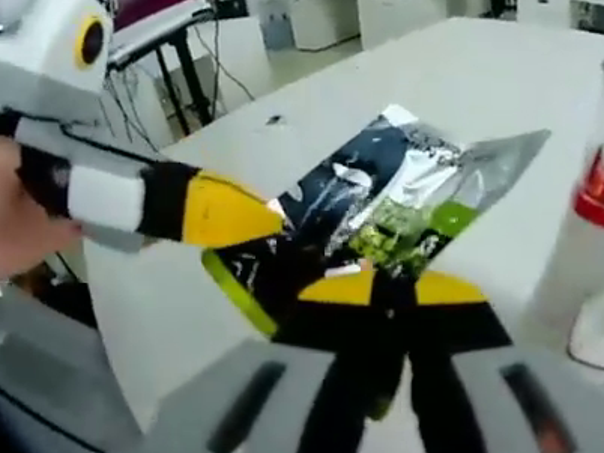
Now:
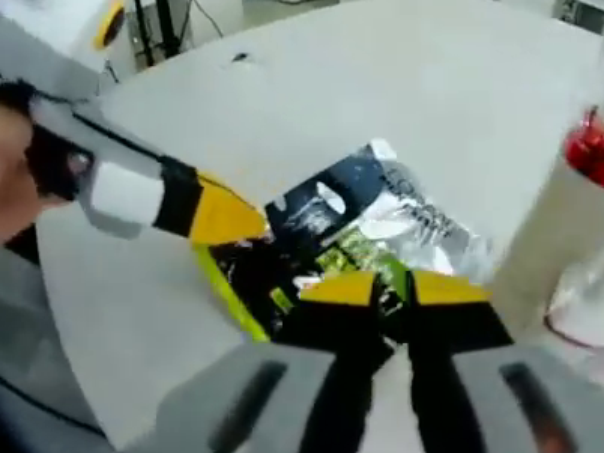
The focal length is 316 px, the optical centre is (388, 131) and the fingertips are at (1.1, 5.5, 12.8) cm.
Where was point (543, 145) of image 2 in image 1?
[568, 160]
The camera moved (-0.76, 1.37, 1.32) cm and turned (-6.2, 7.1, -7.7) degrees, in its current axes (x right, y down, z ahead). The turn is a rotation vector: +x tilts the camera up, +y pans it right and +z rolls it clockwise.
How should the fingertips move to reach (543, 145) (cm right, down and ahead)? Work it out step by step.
Match in image 1: (568, 160)
Lens distortion: too large to triangulate
Depth ≈ 29.6 cm
Right of the camera ≈ 15.8 cm
Down from the camera ≈ 1.4 cm
From the fingertips = (right, down, depth) - fingertips = (15.8, 1.4, 29.6) - (1.1, 5.5, 12.8) = (14.7, -4.1, 16.8) cm
Is that point where the fingertips would close? no
